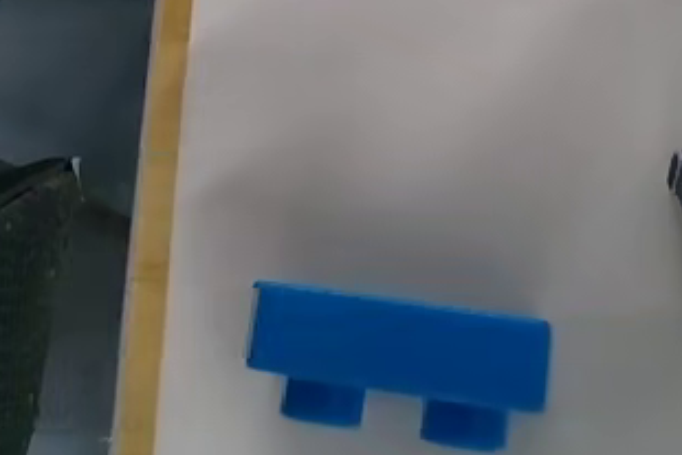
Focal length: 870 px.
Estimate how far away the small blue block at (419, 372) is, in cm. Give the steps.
True span ≈ 3.0 cm
Opposite edges: (249, 348), (545, 390)
Span in the image = √((545 − 249)² + (390 − 348)²) = 299 px
Distance from the camera = focal length × true span ÷ span in the image = 870 × 3.0 ÷ 299 = 8.7 cm
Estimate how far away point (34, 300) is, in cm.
9.0
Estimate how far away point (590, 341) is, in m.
0.100
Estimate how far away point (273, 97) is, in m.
0.116
